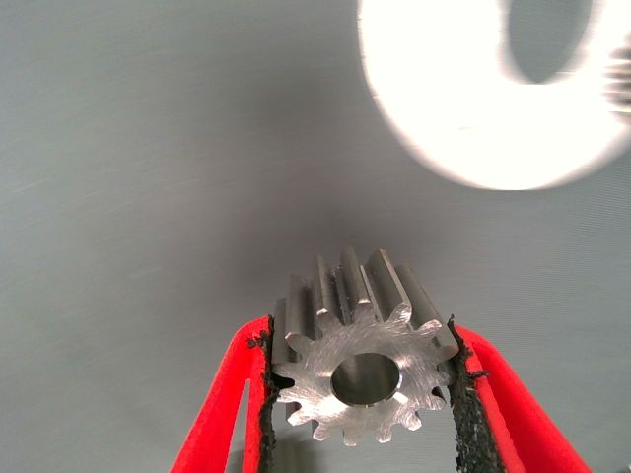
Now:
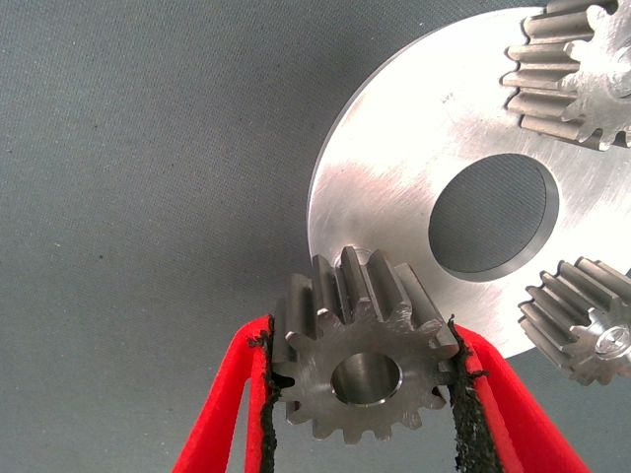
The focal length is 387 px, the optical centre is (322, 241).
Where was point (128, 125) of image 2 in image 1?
[218, 46]
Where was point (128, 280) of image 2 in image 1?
[256, 194]
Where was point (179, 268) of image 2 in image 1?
[295, 168]
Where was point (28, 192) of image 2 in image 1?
[156, 139]
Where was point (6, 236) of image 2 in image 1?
[150, 187]
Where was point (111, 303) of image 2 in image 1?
[248, 222]
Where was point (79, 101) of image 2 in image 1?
[174, 38]
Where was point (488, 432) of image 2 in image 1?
on the gripper
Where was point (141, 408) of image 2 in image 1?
hidden
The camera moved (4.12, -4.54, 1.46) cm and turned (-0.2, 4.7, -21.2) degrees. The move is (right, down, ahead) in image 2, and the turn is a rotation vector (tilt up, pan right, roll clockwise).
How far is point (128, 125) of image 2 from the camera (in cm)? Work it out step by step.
Same point in image 1: (218, 46)
Lens distortion: small
Without the rotation = (218, 46) rotated by (0.2, -4.7, 21.2) degrees = (264, 10)
Disparity in x = 264 - 128 = 136 px
Pixels from centre = 264 - 322 = -58 px
Depth = (focal length × move right - pixels from centre × move ahead) / disparity = (387 × 4.12 - (-58) × 1.46) / 136 = (1594.44 - (-84.68)) / 136 = 1679.12 / 136 = 12.3 cm
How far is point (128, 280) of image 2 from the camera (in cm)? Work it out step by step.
Same point in image 1: (256, 194)
Lens distortion: small
Without the rotation = (256, 194) rotated by (0.2, -4.7, 21.2) degrees = (246, 165)
Disparity in x = 246 - 128 = 118 px
Pixels from centre = 246 - 322 = -76 px
Depth = (focal length × move right - pixels from centre × move ahead) / disparity = (387 × 4.12 - (-76) × 1.46) / 118 = (1594.44 - (-110.96)) / 118 = 1705.4 / 118 = 14.5 cm
